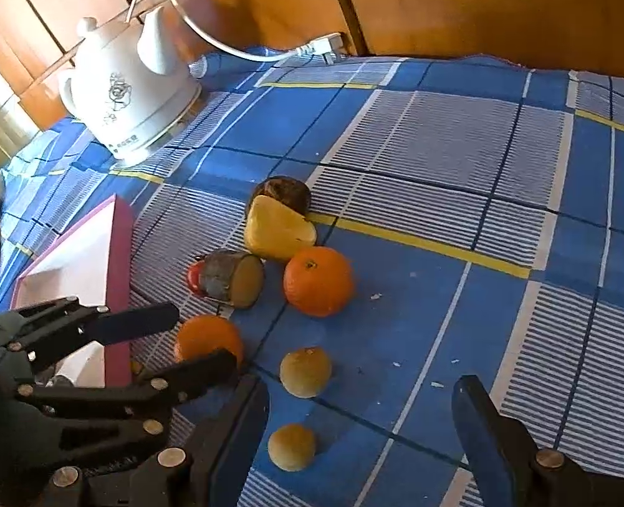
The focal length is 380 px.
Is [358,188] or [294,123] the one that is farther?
[294,123]

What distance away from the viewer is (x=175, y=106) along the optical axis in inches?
16.60

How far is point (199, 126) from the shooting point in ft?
1.39

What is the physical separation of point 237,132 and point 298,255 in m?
0.21

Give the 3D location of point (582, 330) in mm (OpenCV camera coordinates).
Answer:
(136, 38, 156)

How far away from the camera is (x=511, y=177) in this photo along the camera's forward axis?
224 mm

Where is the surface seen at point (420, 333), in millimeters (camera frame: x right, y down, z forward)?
(57, 42, 193)

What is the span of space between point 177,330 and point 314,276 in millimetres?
118

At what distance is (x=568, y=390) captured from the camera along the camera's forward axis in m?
0.14

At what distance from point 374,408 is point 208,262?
0.428ft

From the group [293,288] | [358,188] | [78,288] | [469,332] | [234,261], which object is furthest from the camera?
[78,288]

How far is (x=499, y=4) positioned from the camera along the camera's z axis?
0.884 feet

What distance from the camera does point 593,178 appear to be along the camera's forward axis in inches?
7.82

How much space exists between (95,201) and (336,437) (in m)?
0.42

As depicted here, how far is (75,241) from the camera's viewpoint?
362 millimetres

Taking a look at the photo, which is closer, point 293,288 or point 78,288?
point 293,288

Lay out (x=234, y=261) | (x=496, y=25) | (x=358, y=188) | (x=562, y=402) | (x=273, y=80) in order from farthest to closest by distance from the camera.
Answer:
(x=273, y=80), (x=496, y=25), (x=358, y=188), (x=234, y=261), (x=562, y=402)

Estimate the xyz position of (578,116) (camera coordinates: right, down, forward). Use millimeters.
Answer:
(199, -110, 228)

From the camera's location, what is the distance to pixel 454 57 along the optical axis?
0.35 metres

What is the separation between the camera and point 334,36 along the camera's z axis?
1.265 ft

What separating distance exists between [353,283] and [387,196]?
0.07 metres

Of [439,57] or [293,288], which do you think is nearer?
[293,288]

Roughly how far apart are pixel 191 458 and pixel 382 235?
0.19m
